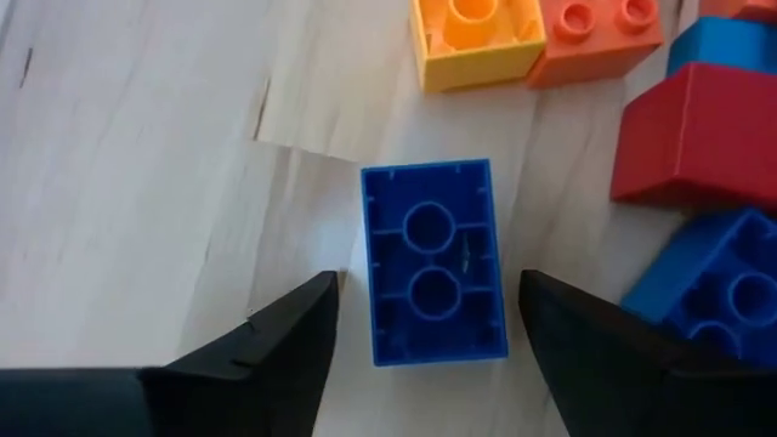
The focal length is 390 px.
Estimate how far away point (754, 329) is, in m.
0.091
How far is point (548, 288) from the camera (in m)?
0.092
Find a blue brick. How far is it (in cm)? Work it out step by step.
Position in the image: (436, 260)
Edges: (426, 164), (440, 362)
Size in pixels = √((440 - 426)² + (362 - 164)²) = 198 px
Physical size ≈ 4.9 cm
Depth = focal length · physical size / size in pixels = 390 · 4.9 / 198 = 9.7 cm
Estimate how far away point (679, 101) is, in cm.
9.3
